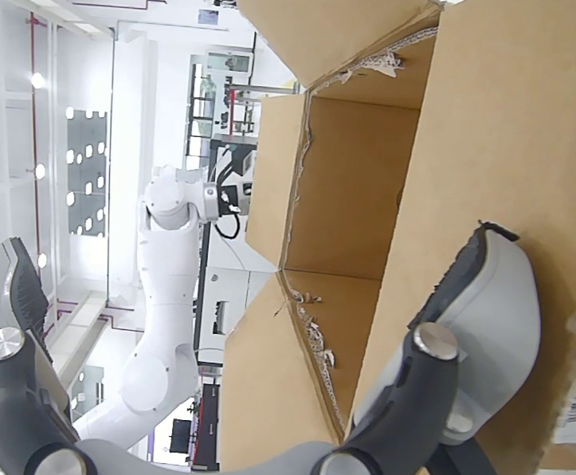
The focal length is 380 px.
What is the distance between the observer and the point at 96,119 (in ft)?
17.801

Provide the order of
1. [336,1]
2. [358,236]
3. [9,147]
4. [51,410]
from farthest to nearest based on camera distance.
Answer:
[9,147], [358,236], [336,1], [51,410]

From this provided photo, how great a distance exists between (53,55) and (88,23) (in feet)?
2.402

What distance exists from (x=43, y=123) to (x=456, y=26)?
629.5 cm

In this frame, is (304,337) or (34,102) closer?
(304,337)

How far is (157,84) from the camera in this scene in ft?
17.293

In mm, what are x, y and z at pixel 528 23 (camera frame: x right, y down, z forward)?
(76, -67, 129)

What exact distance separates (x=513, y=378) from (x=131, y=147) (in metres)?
6.124

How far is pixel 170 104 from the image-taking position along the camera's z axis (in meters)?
5.373

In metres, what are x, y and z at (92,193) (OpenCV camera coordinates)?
(-3.171, -0.602, 5.866)

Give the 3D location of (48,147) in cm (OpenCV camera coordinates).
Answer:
(-357.0, -126.0, 521.4)

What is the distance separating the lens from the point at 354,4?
0.733 feet

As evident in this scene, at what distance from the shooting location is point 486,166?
133 mm

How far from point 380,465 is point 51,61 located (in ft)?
20.762

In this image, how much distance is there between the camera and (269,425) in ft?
0.933

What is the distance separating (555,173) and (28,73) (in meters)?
6.122

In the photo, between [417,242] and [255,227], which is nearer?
[417,242]

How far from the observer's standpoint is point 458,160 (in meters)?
0.142

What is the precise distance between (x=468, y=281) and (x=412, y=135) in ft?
1.428

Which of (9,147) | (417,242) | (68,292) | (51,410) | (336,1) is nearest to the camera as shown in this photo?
(51,410)

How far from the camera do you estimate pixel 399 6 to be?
0.664 feet

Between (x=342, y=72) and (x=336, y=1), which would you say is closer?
(x=336, y=1)

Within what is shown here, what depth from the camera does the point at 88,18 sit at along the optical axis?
4625 millimetres
